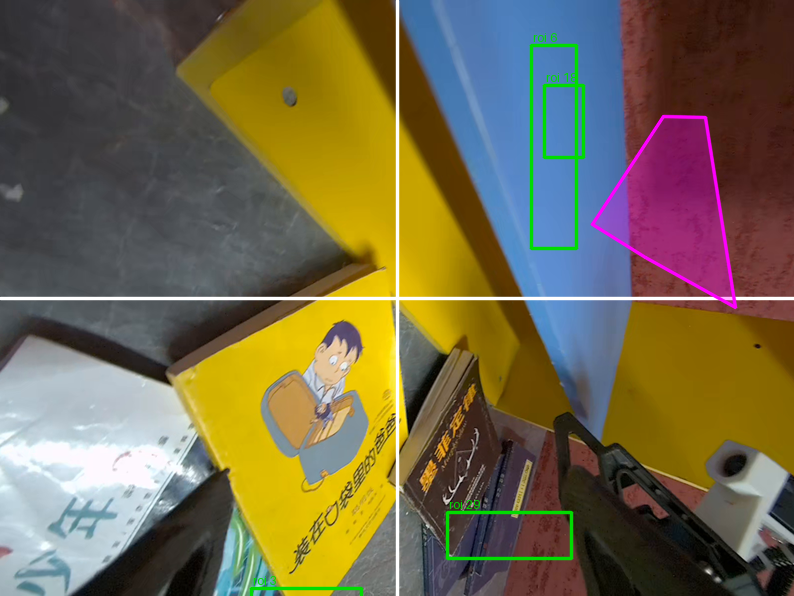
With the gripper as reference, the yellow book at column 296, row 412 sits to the left.
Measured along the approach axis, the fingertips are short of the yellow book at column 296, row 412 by 104 mm.
